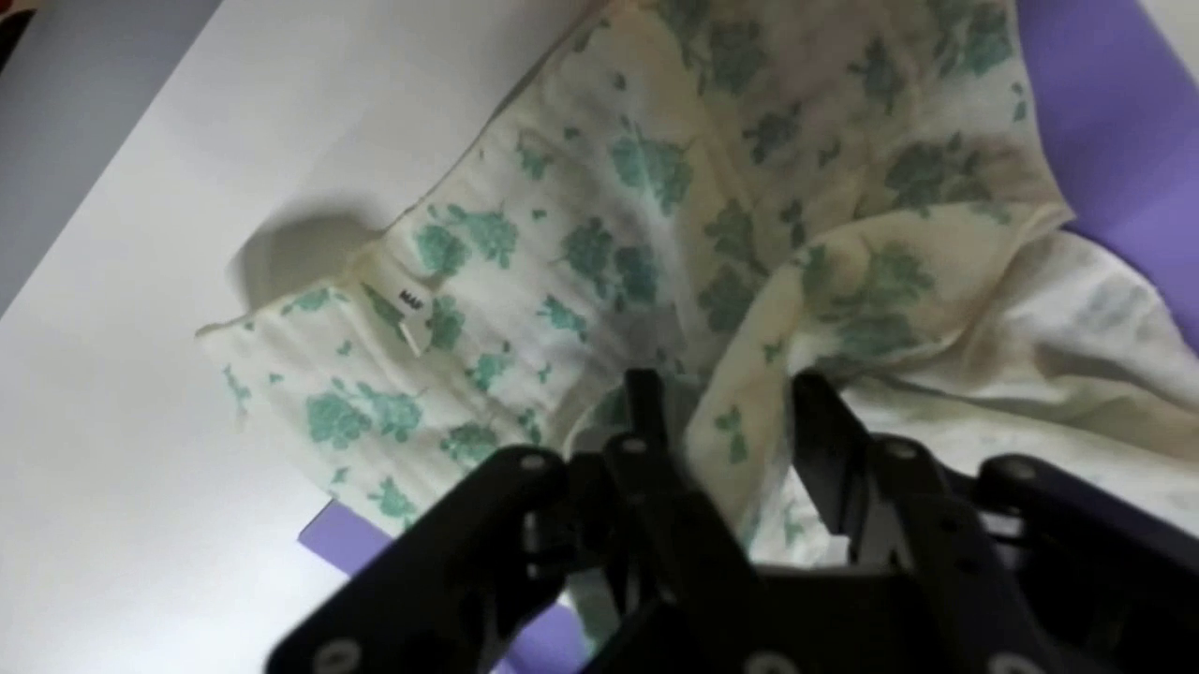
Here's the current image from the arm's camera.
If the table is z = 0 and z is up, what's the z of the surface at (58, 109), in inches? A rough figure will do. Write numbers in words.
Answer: Zero inches.
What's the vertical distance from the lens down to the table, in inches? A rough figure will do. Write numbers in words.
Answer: Six inches.
